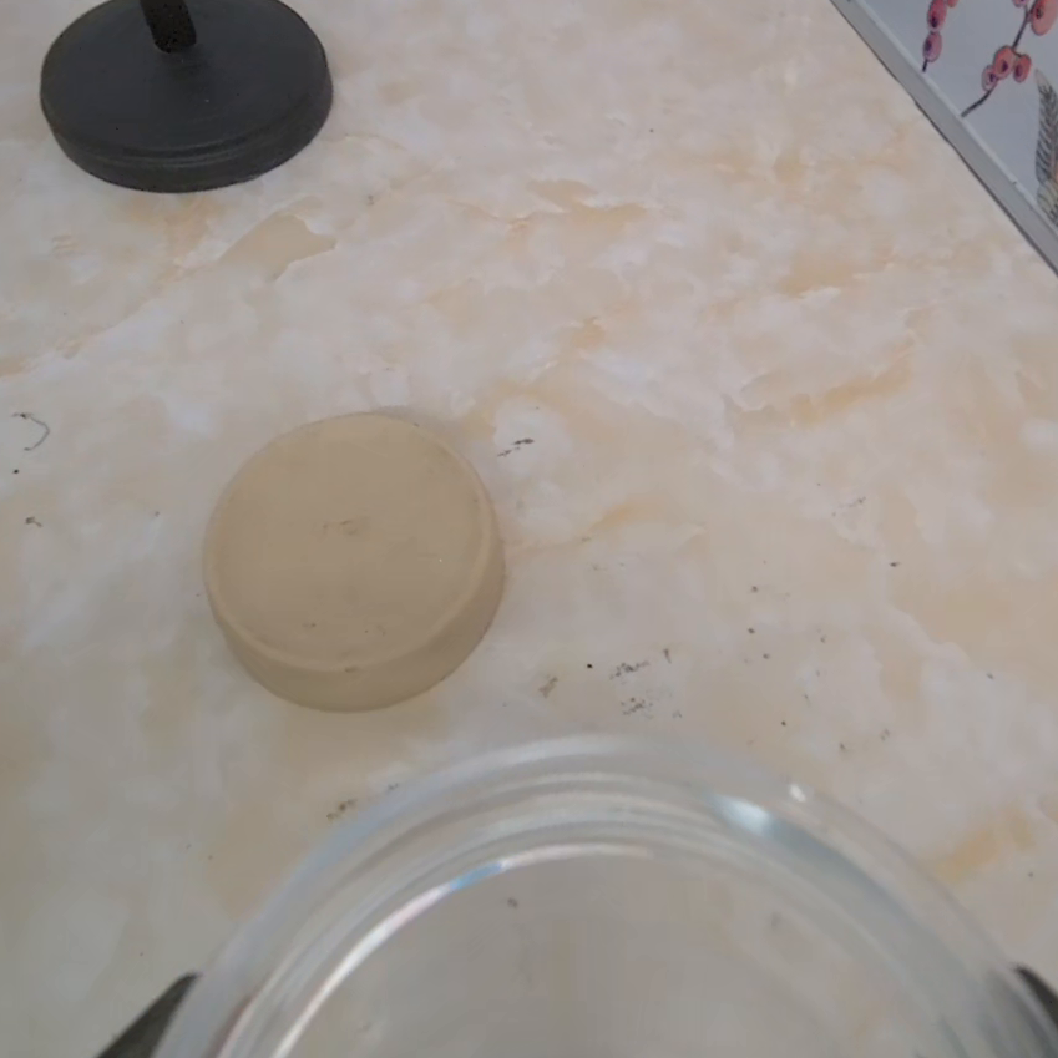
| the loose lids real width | 80 mm |
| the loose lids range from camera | 236 mm |
